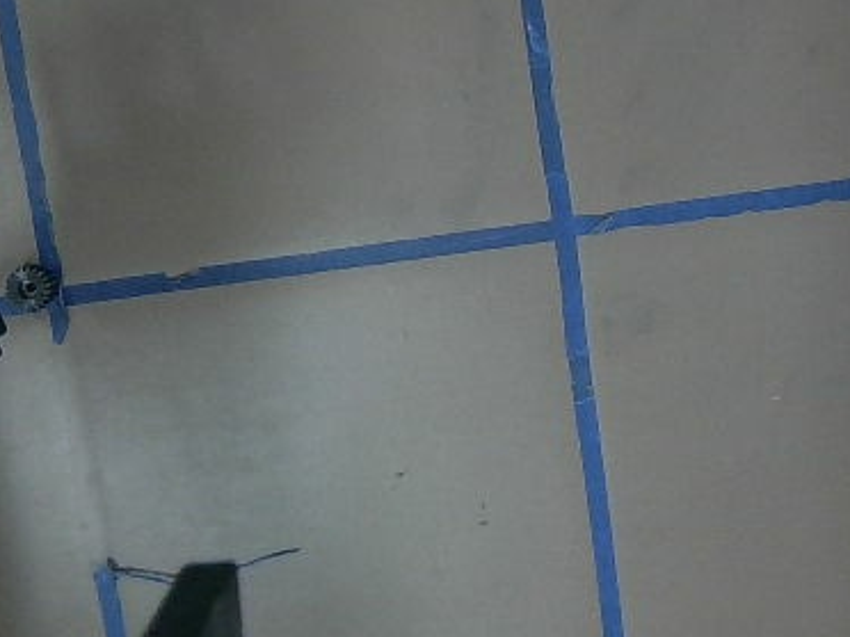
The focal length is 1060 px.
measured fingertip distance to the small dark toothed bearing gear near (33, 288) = 41.3 cm
